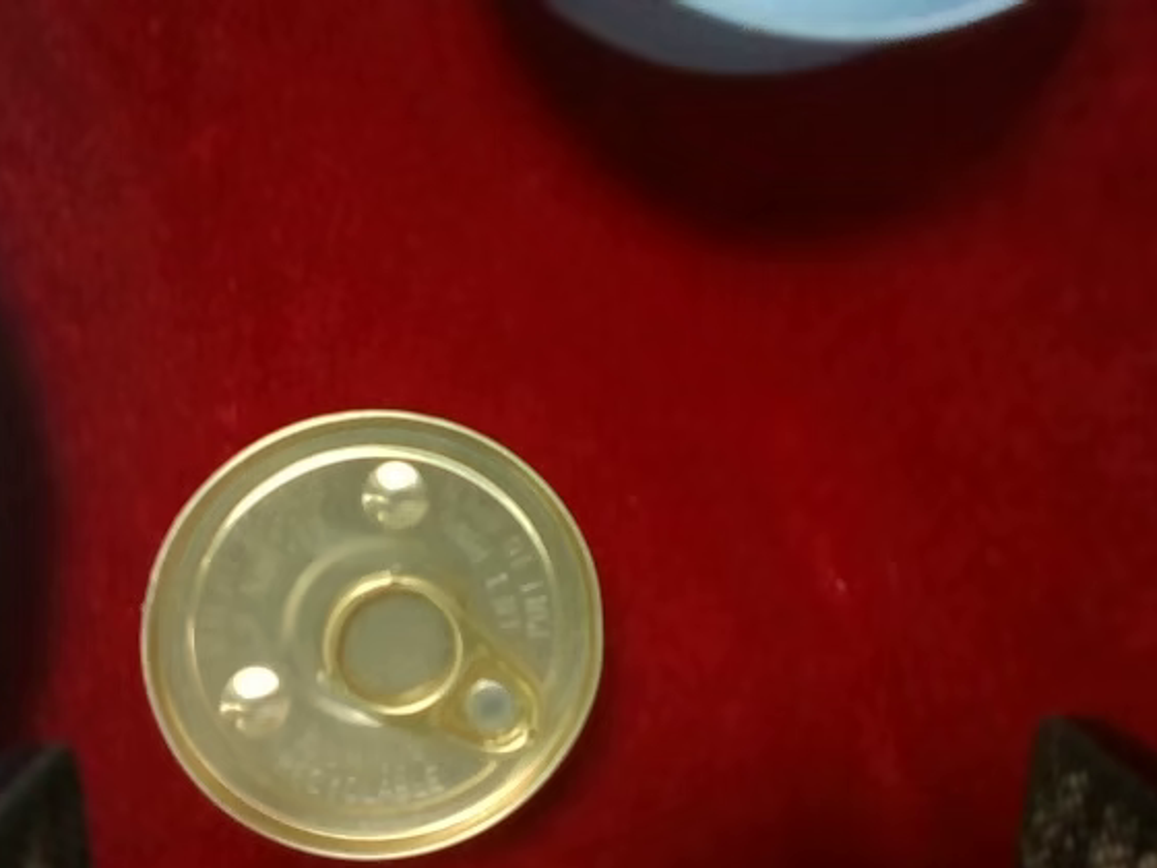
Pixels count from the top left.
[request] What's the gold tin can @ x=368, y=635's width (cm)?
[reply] approximately 6.5 cm
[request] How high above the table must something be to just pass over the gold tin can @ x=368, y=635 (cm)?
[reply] approximately 3.7 cm
